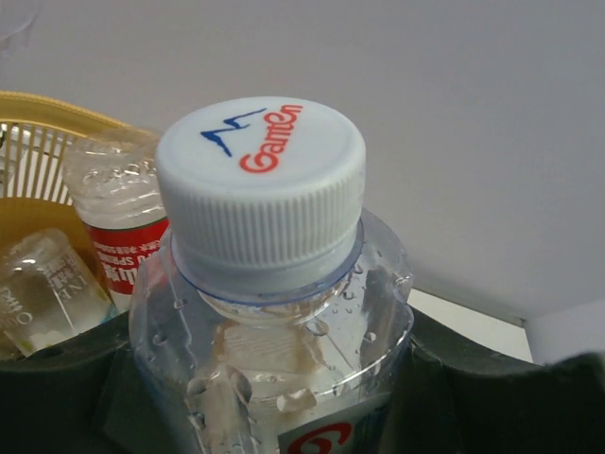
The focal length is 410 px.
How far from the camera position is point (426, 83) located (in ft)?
1.55

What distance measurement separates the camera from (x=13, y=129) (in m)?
0.25

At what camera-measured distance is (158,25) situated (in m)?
0.42

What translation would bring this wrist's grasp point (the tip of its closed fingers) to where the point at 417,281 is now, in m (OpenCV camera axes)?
(0.254, 0.099, 0.737)

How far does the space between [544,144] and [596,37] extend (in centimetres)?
15.2

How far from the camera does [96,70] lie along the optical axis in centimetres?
46.6

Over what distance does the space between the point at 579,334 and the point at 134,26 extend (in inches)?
41.98

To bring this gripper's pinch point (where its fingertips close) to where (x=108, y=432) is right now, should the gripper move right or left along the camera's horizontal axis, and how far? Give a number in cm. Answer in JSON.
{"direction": "left", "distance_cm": 2.6}

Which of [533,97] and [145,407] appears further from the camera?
[533,97]

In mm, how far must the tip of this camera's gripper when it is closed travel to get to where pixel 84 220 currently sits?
133

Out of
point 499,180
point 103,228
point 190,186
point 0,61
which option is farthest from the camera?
point 499,180

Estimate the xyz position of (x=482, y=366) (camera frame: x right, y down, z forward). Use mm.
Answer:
(29, 22, 65)

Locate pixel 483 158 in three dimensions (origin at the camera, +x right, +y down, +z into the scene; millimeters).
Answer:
(251, -95, 569)

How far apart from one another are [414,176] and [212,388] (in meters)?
0.57

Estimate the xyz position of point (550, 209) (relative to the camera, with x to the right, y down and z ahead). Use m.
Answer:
(0.398, -0.028, 0.656)

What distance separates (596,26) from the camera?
0.40 meters

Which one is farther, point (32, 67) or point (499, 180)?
point (499, 180)

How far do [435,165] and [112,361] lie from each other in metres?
0.58

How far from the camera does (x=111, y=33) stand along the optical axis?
0.43m

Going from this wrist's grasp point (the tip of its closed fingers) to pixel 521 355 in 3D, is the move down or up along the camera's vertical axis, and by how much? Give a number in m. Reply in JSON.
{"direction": "down", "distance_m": 0.283}

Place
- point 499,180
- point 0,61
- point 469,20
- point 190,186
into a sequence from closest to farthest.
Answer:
point 190,186 < point 469,20 < point 0,61 < point 499,180

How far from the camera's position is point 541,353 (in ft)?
3.25

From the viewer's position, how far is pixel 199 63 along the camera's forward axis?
46.2cm

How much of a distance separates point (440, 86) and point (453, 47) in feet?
0.16

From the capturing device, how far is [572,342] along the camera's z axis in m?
0.94

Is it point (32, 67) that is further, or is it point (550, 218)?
point (550, 218)

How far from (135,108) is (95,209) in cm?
34.5
